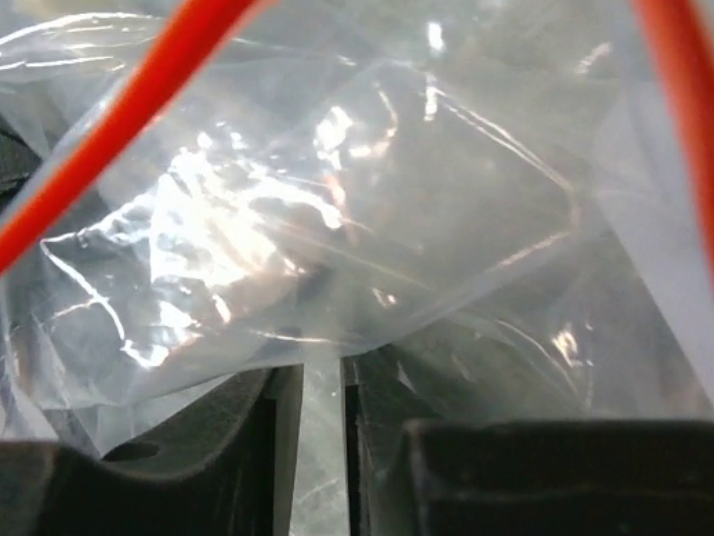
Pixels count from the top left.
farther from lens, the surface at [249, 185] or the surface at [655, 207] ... The surface at [249, 185]
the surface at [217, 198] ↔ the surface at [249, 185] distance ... 1.0 cm
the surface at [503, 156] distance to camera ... 11.0 cm
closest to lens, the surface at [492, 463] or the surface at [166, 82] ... The surface at [492, 463]
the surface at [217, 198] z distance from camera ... 14.4 cm
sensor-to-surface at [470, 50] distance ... 11.3 cm
